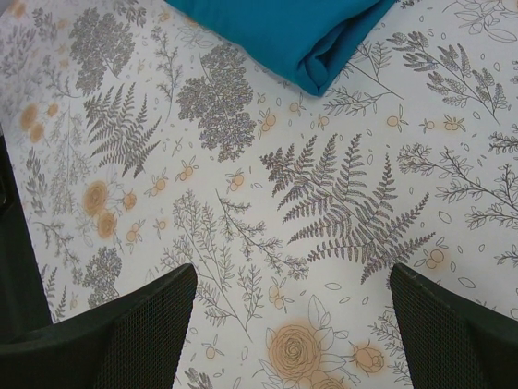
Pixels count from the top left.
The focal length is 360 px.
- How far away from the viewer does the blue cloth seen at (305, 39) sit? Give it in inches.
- Approximately 11 in.
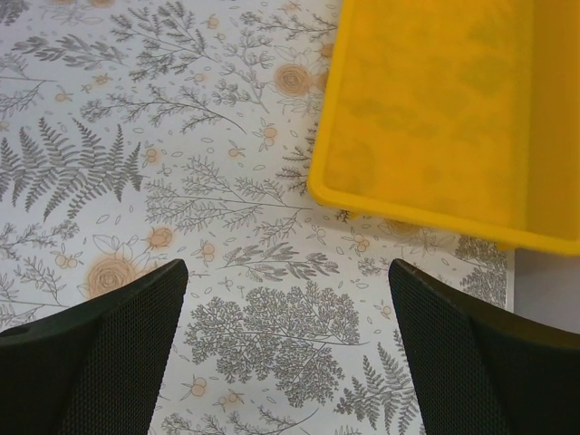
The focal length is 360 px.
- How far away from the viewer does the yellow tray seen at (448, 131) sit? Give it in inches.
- Approximately 15 in.
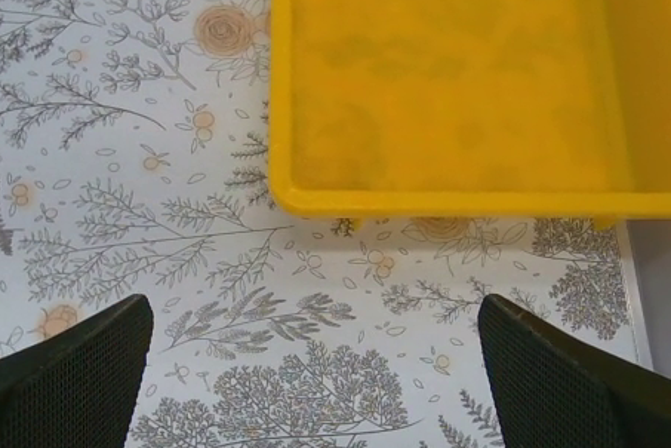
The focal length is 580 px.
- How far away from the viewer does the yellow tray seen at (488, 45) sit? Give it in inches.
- Approximately 15 in.
